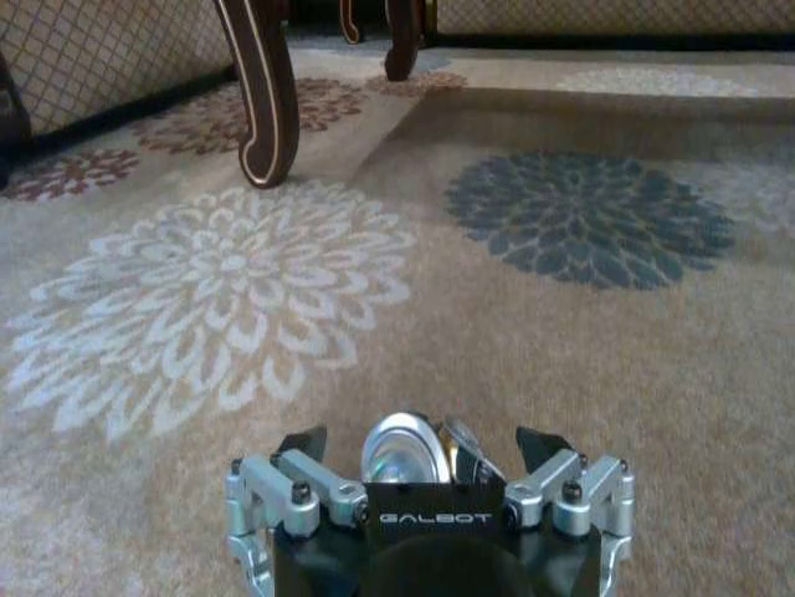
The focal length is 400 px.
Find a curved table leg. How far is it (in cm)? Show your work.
Position in the image: (261, 164)
Endpoints: (242, 93), (295, 85)
Size in the image = sqrt((295 - 242)^2 + (93 - 85)^2) = 54 px
Real size: about 8.0 cm
Depth = focal length * real size / size in the image = 400 * 8.0 / 54 = 59.3 cm
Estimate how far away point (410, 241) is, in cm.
51.9
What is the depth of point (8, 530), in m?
0.270
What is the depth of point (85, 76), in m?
0.827
